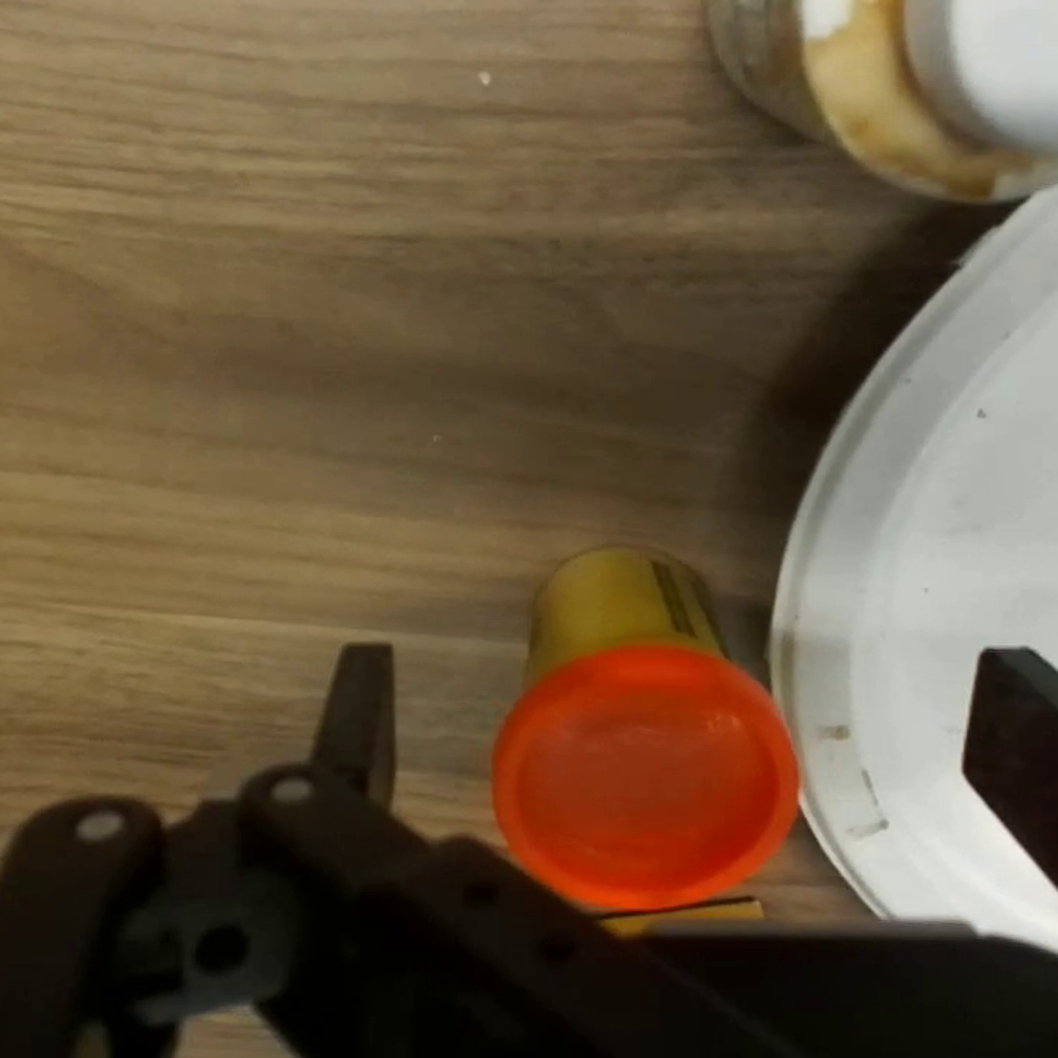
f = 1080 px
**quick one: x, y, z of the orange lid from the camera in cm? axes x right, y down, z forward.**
2.6, 3.7, 17.3

